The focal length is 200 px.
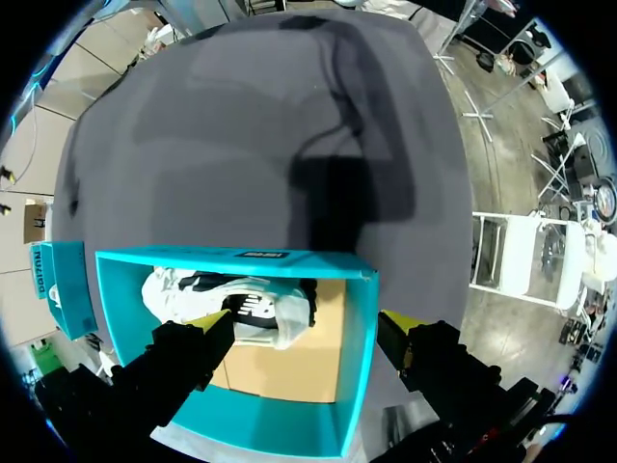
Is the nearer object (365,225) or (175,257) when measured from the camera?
(175,257)

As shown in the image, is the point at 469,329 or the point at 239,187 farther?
the point at 469,329

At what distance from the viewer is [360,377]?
156 mm

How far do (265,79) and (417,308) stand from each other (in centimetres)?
49.0

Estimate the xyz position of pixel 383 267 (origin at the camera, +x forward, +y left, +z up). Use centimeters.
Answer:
(29.0, -11.5, -4.7)

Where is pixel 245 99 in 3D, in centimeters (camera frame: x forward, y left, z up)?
(29.9, 11.2, 24.8)

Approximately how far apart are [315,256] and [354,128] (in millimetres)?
216

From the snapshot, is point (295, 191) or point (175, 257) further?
point (295, 191)

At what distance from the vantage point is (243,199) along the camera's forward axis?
0.301m

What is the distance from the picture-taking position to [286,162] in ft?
0.972

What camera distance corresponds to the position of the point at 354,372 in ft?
0.605

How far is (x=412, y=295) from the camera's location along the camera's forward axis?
287 mm

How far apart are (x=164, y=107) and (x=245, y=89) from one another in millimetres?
214

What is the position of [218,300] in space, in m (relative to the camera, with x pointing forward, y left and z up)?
(0.201, 0.097, -0.070)

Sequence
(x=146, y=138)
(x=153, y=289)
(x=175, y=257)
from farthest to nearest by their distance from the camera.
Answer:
(x=146, y=138), (x=153, y=289), (x=175, y=257)

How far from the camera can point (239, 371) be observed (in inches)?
11.89

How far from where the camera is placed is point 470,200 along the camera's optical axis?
27.7cm

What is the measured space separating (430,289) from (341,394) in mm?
220

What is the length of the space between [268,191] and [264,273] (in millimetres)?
172

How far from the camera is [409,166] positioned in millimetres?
285

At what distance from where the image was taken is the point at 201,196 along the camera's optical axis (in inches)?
12.06

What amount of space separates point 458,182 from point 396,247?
6.80 inches

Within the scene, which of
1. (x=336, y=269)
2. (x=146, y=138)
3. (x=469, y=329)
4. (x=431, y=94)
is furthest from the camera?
(x=469, y=329)
